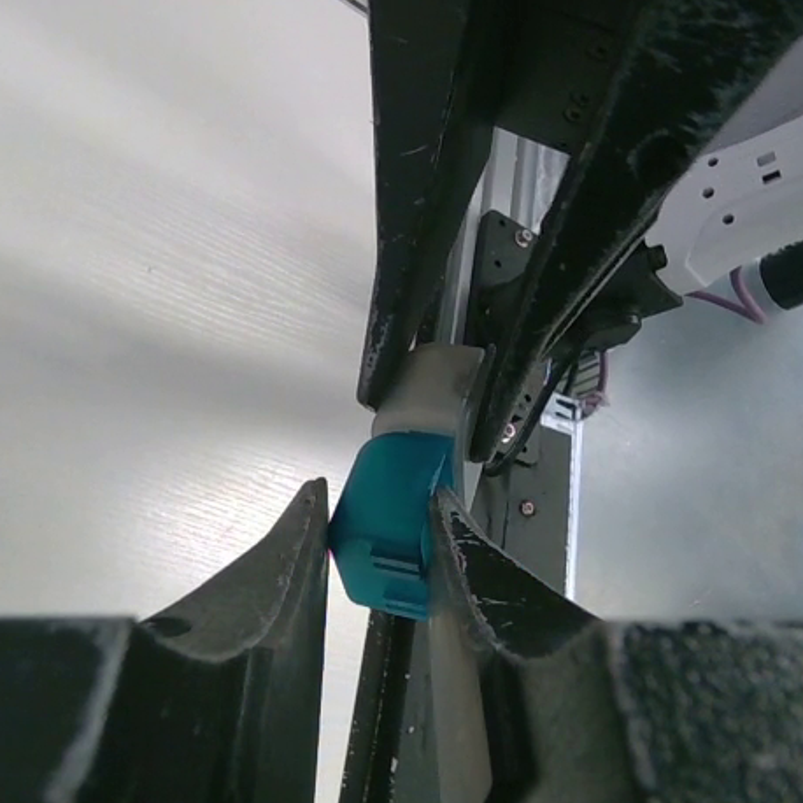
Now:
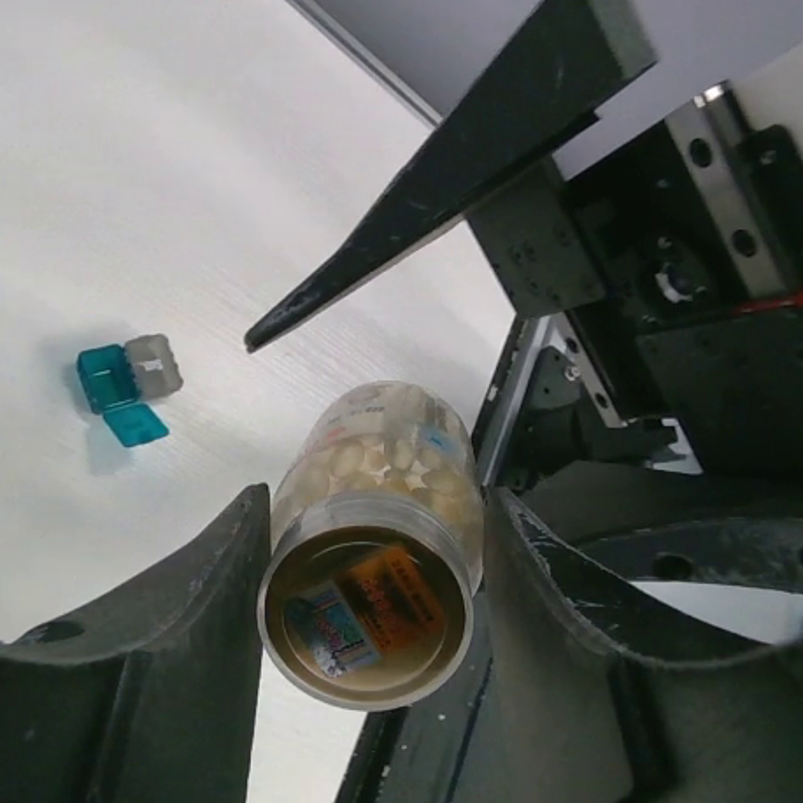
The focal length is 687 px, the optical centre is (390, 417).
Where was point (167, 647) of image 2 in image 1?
on the gripper
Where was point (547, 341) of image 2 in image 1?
[488, 204]
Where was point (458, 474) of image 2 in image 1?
moved
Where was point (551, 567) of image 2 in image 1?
on the gripper
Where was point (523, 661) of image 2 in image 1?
on the gripper
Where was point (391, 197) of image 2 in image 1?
moved
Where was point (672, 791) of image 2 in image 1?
on the gripper
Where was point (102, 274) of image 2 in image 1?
out of view
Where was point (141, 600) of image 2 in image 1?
on the gripper
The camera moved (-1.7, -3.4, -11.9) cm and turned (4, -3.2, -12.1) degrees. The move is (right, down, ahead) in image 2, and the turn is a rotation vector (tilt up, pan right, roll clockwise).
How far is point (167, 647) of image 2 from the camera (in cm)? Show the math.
Match in image 1: it moves with the camera, so can't triangulate
Estimated depth ≈ 7.0 cm
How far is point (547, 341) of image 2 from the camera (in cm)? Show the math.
Match in image 1: (488, 204)
Lens distortion: small
Corrected for the turn = (488, 204) rotated by (-4, 3.2, 12.1) degrees = (563, 282)
Parallax in y = 282 - 341 = -59 px
Pixels from centre = 282 - 417 = -135 px
Depth = (focal length * move down - pixels from centre * move ahead) / parallax = (687 * (-3.4) - (-135) * (-11.9)) / (-59) = (-2335.8 - 1606.5) / (-59) = -3942.3 / (-59) = 66.8 cm
